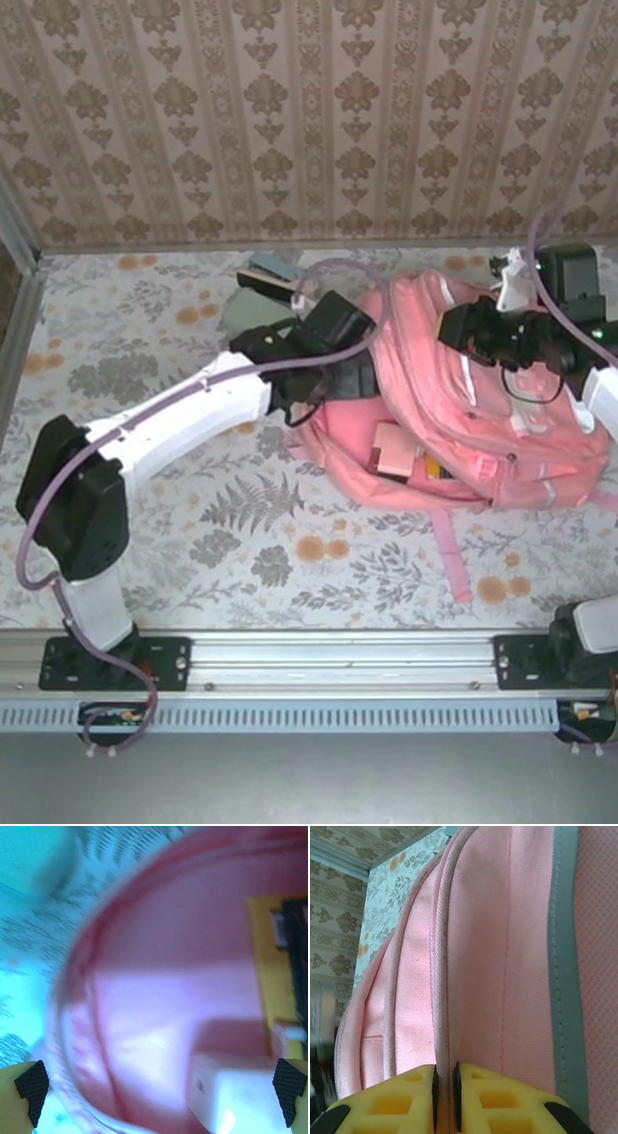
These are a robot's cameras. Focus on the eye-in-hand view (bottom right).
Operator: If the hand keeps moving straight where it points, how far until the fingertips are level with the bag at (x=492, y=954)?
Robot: ~1.4 in
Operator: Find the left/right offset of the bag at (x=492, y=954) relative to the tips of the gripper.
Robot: 0.8 in to the right
